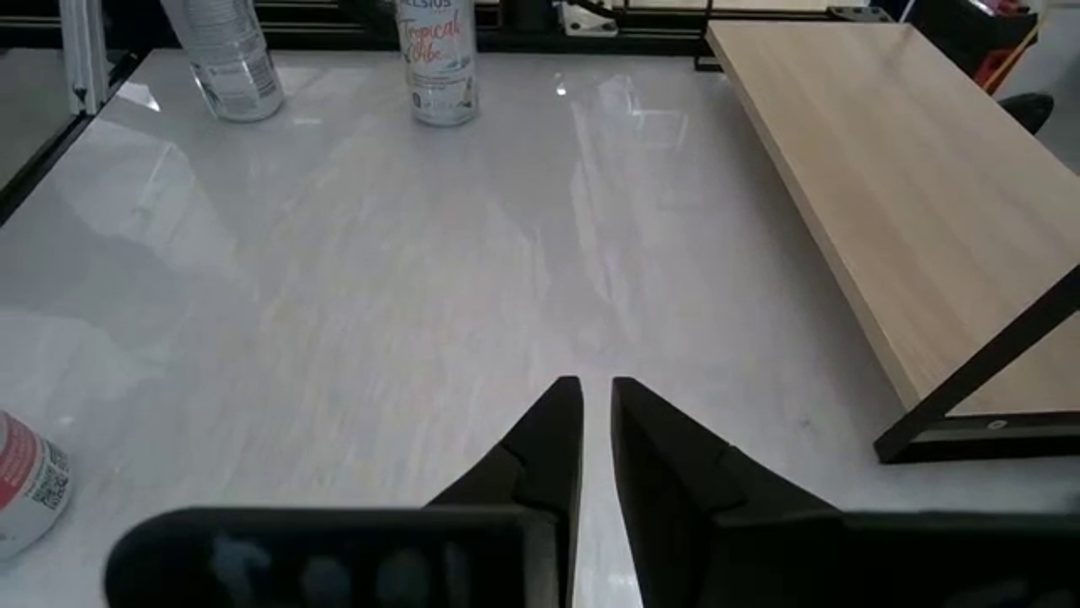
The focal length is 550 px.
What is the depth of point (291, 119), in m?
0.446
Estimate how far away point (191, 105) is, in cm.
45.4
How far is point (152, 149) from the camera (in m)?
0.415
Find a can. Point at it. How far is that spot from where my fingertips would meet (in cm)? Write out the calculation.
Where the fingertips would meet: pixel (601, 400), depth ≈ 10.9 cm
Can: pixel (436, 27), depth ≈ 38.1 cm
Forward = object depth − fingertip depth = 38.1 − 10.9 = 27.2 cm
Right of the fingertips ≈ -8.9 cm
Down from the fingertips ≈ -21.5 cm
Straight-line distance = √(forward² + right² + down²) = √(27.2² + (-8.9)² + (-21.5)²) = 35.8 cm
